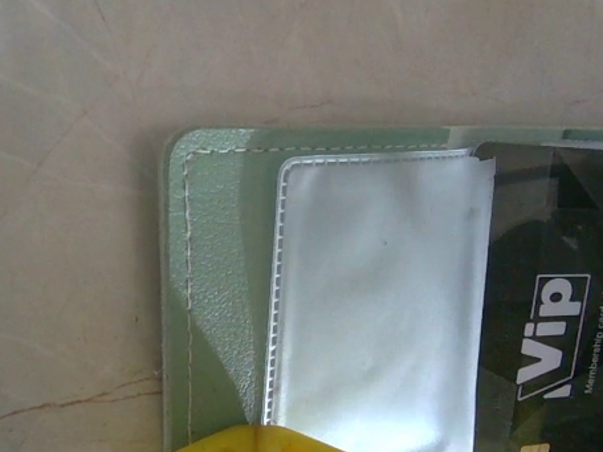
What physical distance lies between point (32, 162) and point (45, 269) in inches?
0.58

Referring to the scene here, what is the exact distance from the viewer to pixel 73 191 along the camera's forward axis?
0.070m

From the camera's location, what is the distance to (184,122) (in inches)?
3.10

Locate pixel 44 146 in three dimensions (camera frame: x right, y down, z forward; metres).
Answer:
(-0.034, -0.011, 0.067)

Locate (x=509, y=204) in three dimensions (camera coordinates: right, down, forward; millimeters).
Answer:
(42, -4, 111)

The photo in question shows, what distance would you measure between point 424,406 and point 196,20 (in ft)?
0.283

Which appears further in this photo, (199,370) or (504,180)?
(504,180)

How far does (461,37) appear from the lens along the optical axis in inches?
4.40

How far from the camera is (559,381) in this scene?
12.3 centimetres

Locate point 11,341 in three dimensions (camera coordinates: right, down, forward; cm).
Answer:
(-4.0, 1.6, 6.8)

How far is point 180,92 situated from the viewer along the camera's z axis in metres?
0.078

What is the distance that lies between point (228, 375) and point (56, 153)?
44mm

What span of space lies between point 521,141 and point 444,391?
5.6cm

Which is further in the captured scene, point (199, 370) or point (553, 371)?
point (553, 371)

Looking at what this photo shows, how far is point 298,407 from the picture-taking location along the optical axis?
0.093m

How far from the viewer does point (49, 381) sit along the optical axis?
0.072 m

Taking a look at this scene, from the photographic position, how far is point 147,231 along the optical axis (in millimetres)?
77

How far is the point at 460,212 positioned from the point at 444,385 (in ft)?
0.121

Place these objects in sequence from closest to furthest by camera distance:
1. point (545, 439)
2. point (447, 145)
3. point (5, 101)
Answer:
point (5, 101) → point (447, 145) → point (545, 439)

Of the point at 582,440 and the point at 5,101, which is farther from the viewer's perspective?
the point at 582,440

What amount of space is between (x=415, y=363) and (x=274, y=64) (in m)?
0.064

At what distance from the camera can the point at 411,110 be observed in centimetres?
10.6

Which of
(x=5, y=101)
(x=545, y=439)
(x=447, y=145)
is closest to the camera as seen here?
(x=5, y=101)
